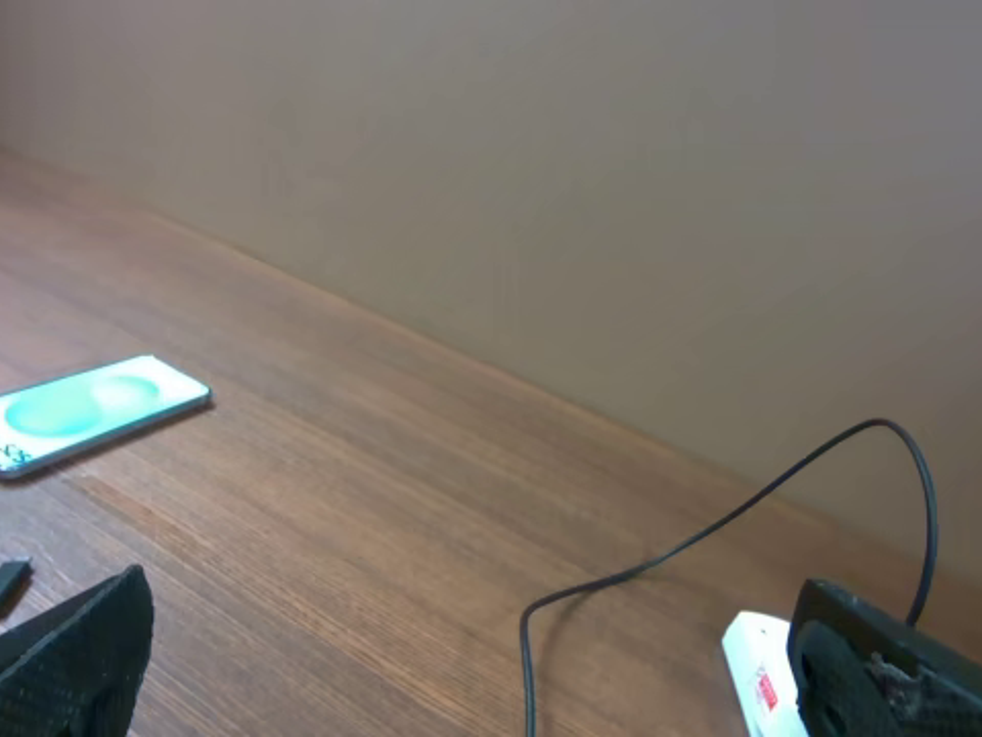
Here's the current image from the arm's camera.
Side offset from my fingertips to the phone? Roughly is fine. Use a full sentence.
In the left-right direction, the phone is displaced from the claw by 25 centimeters to the left.
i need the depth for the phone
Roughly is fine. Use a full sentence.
The depth of the phone is 37 centimeters.
